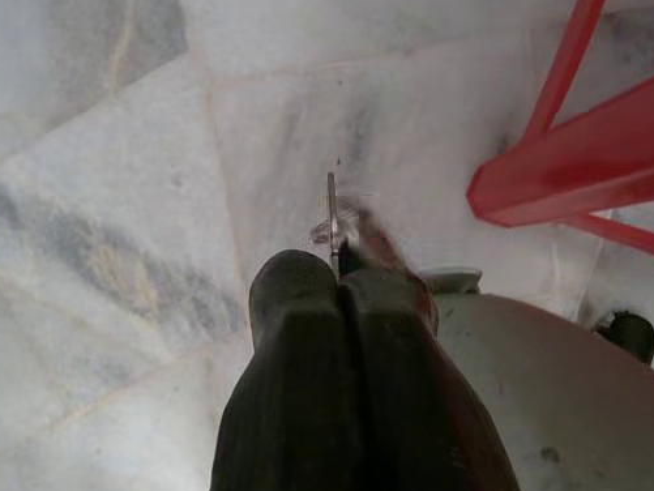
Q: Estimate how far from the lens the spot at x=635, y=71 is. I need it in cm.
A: 63.0 cm from the camera.
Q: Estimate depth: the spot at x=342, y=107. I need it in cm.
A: Somewhere near 63.0 cm.
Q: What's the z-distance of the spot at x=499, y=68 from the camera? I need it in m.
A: I'd say 0.624 m.
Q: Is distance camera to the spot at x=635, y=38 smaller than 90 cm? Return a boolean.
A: True
